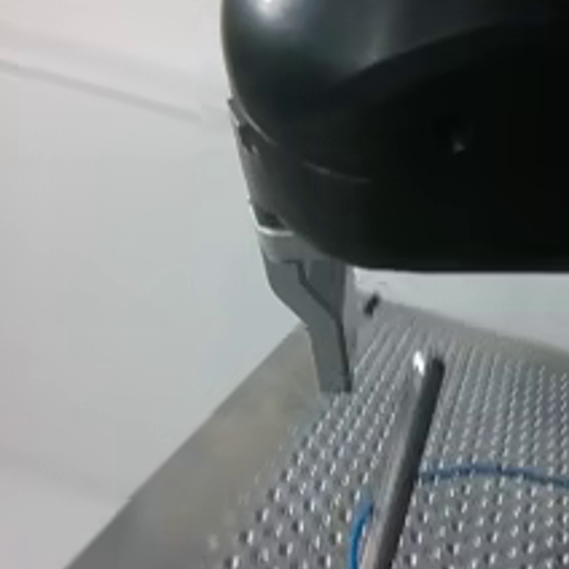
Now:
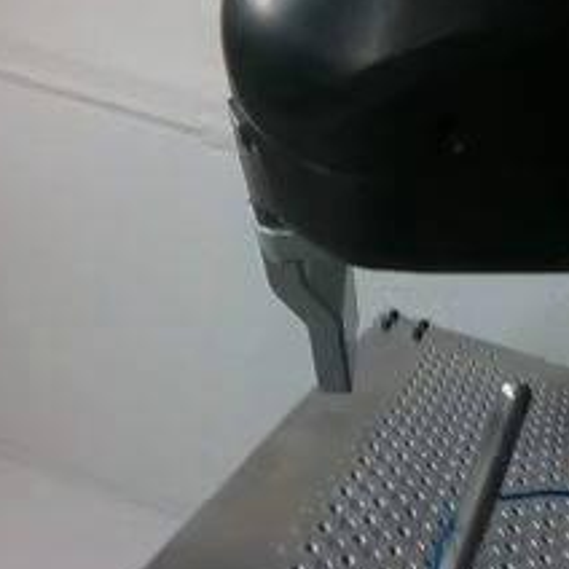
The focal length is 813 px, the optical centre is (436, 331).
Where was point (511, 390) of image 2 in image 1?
[422, 364]
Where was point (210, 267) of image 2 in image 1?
[164, 247]
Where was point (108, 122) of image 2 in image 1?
[50, 100]
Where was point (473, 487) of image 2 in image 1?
[390, 469]
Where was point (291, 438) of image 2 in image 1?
[229, 424]
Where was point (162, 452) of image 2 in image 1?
[124, 437]
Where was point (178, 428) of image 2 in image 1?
[139, 412]
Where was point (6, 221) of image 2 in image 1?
out of view
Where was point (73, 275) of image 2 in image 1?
[23, 259]
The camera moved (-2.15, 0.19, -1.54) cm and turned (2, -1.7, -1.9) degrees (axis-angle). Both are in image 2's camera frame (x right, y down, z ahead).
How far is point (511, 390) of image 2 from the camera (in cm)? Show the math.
In image 1: (422, 364)
Lens distortion: small
With the camera's turn undone = (422, 364) rotated by (-2, 1.7, 1.9) degrees = (445, 392)
Shift in x = 445 - 511 = -66 px
Pixels from centre = 445 - 436 = 9 px
Depth = (focal length * move right - pixels from centre * move ahead) / shift = (813 * (-2.15) - 9 * (-1.54)) / (-66) = (-1747.95 - (-13.86)) / (-66) = -1734.09 / (-66) = 26.3 cm
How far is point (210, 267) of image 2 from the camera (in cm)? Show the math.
In image 1: (164, 247)
Lens distortion: small
With the camera's turn undone = (164, 247) rotated by (-2, 1.7, 1.9) degrees = (194, 268)
Shift in x = 194 - 210 = -16 px
Pixels from centre = 194 - 436 = -242 px
Depth = (focal length * move right - pixels from centre * move ahead) / shift = (813 * (-2.15) - (-242) * (-1.54)) / (-16) = (-1747.95 - 372.68) / (-16) = -2120.63 / (-16) = 132.5 cm
